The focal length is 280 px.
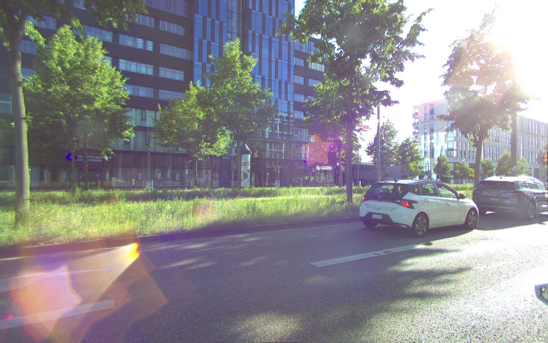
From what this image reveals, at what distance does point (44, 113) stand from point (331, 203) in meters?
15.4

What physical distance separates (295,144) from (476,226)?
1999 inches

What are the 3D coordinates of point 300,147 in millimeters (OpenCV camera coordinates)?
(5112, -5218, 59637)

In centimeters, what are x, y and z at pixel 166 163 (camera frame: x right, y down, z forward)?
(-1639, -142, 4219)

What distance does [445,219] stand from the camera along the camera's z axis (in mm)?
7961

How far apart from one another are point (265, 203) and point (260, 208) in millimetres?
499

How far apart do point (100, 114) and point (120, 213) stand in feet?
39.6

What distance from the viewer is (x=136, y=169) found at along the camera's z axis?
40.0 m

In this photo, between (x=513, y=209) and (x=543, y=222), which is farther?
(x=513, y=209)

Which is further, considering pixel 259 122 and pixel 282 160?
pixel 282 160

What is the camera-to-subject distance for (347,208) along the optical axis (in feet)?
32.5

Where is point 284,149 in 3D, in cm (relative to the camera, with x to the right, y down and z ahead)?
(169, -450, 5372)

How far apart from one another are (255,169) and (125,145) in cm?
1998

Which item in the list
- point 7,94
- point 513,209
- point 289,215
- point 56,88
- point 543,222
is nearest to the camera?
point 7,94

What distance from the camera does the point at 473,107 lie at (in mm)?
14918

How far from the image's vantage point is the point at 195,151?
95.9 ft

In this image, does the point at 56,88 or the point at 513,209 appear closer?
the point at 513,209

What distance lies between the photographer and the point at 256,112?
21.1 meters

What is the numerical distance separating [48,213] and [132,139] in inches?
1461

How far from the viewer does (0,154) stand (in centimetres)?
3274

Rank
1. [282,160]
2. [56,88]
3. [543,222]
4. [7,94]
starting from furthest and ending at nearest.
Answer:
[282,160], [56,88], [543,222], [7,94]

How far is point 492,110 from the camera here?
14.5 m

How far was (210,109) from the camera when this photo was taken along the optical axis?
20.4 meters
